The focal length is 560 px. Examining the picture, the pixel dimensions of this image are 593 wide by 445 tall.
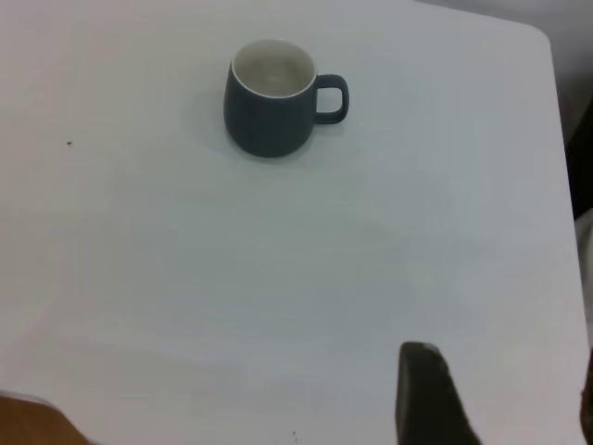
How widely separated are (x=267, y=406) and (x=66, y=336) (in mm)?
175

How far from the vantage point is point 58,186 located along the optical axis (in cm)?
53.8

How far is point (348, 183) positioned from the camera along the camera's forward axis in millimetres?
571

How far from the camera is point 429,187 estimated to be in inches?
22.75

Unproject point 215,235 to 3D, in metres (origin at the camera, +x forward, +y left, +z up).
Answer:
(0.526, 0.071, -0.008)

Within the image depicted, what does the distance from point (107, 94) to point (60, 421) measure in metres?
0.335

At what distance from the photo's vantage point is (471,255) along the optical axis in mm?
541

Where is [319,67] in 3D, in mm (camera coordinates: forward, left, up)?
(652, -32, 185)

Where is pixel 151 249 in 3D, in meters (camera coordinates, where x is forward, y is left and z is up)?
(0.513, 0.127, -0.021)

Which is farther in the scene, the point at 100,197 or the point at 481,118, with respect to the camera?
the point at 481,118

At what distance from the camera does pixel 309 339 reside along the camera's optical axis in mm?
483

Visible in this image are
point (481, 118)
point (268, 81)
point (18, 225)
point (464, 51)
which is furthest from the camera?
point (464, 51)

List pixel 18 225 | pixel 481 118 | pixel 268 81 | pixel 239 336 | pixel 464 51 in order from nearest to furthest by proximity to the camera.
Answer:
pixel 239 336, pixel 18 225, pixel 268 81, pixel 481 118, pixel 464 51

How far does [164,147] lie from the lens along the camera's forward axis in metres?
0.573

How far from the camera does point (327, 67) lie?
0.653 m

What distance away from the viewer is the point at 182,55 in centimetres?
64.0

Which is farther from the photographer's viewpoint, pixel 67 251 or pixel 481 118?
pixel 481 118

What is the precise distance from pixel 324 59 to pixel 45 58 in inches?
12.13

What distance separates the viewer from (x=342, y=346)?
0.483 metres

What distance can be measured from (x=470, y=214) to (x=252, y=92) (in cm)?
24.6

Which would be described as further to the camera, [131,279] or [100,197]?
[100,197]

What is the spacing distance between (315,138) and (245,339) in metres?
0.233

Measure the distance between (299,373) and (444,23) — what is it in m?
0.482
